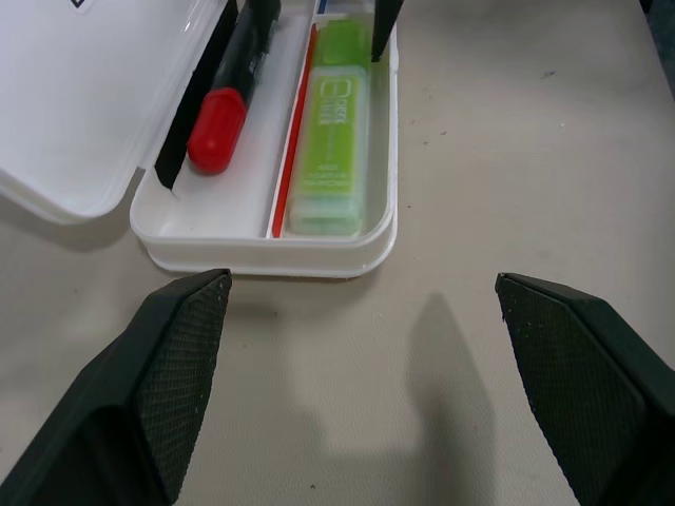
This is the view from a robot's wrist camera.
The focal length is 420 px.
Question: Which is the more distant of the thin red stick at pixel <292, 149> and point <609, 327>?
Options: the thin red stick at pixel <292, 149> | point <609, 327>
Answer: the thin red stick at pixel <292, 149>

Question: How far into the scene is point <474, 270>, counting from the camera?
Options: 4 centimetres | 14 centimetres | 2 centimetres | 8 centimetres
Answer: 14 centimetres

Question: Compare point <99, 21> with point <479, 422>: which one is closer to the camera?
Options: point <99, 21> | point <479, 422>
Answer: point <479, 422>

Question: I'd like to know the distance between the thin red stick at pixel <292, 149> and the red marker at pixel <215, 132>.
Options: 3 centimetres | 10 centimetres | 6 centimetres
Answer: 3 centimetres

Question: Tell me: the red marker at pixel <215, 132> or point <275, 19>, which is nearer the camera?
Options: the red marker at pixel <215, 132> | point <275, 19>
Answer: the red marker at pixel <215, 132>

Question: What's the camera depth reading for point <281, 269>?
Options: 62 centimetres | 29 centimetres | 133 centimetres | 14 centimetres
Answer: 14 centimetres

